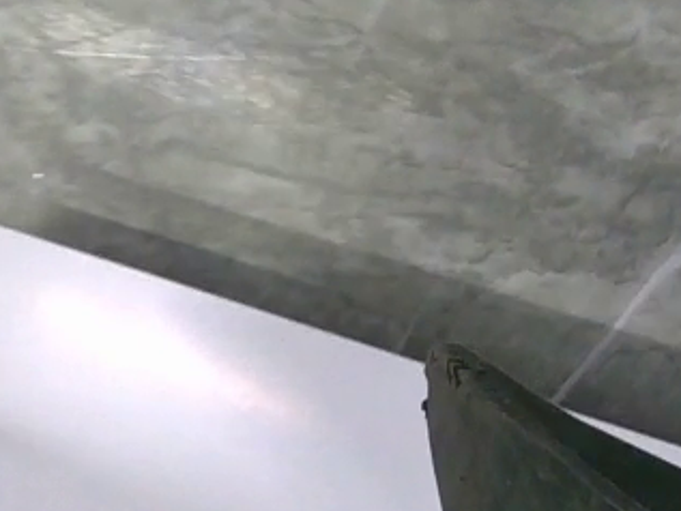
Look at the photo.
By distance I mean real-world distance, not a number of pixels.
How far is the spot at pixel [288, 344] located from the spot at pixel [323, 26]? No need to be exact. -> The spot at pixel [288, 344] and the spot at pixel [323, 26] are 3 inches apart.
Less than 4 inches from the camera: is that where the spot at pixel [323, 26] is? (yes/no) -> No.
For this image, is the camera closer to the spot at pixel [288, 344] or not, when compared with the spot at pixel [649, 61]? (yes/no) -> No.
